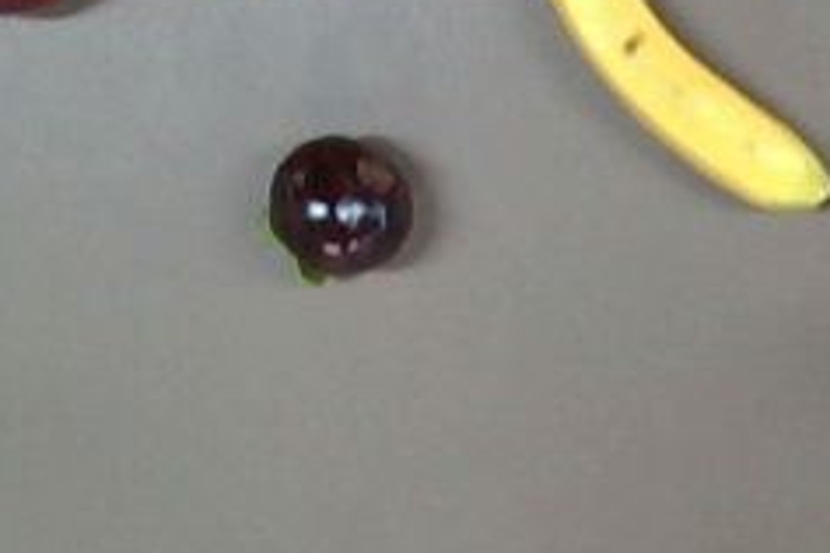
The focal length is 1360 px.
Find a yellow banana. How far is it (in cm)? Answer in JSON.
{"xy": [695, 106], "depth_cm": 55.8}
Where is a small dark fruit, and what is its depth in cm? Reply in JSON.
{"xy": [337, 211], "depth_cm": 56.0}
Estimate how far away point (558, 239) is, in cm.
60.6
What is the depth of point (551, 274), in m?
0.608
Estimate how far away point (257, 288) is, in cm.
61.9
